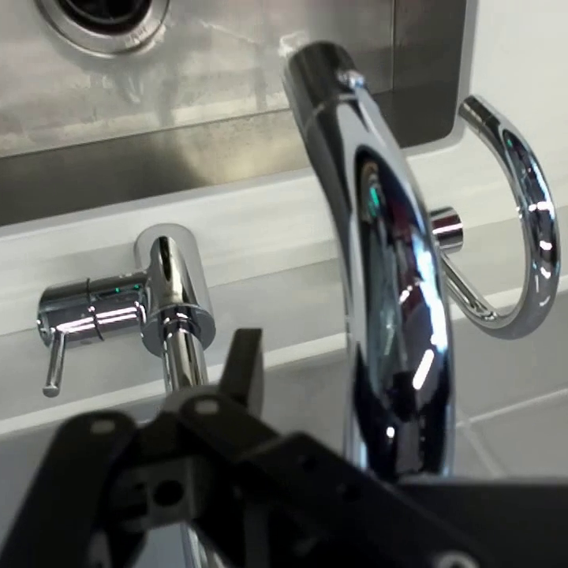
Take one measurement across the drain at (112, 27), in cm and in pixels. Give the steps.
Physical span ≈ 9.6 cm
Endpoints: (52, 27), (160, 27)
Span in pixels = 160 - 52 = 108 px
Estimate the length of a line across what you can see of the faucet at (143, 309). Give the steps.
Physical span ≈ 12.1 cm
Endpoints: (37, 318), (210, 304)
Span in pixels = sqrt((210 - 37)^2 + (318 - 304)^2) = 174 px
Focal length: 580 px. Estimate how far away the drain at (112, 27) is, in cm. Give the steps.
Distance = focal length * physical span / span in pixels = 580 * 9.6 / 108 = 51.6 cm
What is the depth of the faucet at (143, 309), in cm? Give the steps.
Distance = focal length * physical span / span in pixels = 580 * 12.1 / 174 = 40.3 cm
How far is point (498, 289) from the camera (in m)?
0.50
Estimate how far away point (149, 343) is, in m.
0.41
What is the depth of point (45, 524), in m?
0.08
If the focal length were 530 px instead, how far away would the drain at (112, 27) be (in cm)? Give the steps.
Distance = focal length * physical span / span in pixels = 530 * 9.6 / 108 = 47.1 cm
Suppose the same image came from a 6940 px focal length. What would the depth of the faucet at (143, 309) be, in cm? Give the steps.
Distance = focal length * physical span / span in pixels = 6940 * 12.1 / 174 = 482.6 cm
